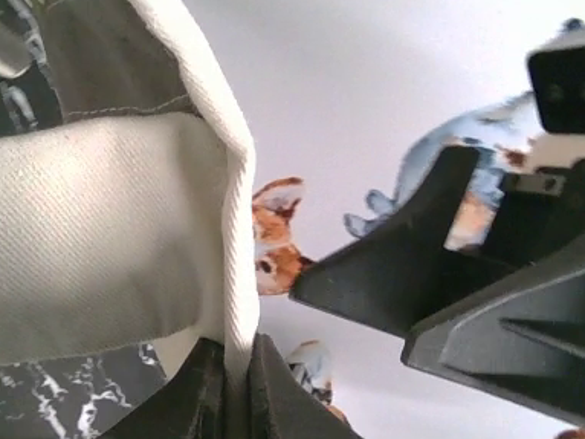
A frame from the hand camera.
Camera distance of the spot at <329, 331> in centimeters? 72.7 centimetres.
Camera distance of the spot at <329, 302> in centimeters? 26.9 centimetres.
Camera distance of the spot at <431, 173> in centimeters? 30.8 centimetres.
